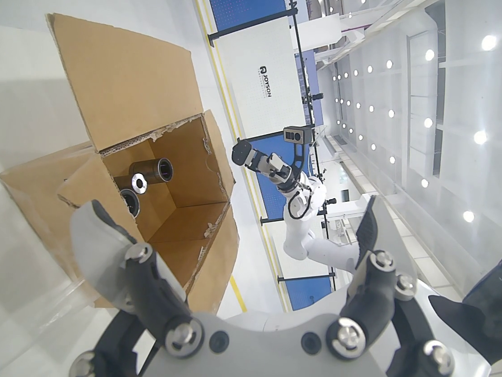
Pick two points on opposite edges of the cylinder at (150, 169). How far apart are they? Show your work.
Real span: about 4.9 cm
Opposite edges: (150, 159), (152, 183)
Span in the image = sqrt((152 - 150)^2 + (183 - 159)^2) = 24 px
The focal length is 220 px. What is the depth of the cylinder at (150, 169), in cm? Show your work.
Distance from the camera = focal length * real span / span in the image = 220 * 4.9 / 24 = 44.9 cm
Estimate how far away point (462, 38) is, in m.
3.937
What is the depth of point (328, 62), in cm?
732.4
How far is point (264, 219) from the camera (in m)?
3.887
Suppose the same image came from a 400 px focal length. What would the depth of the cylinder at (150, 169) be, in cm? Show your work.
Distance from the camera = focal length * real span / span in the image = 400 * 4.9 / 24 = 81.7 cm
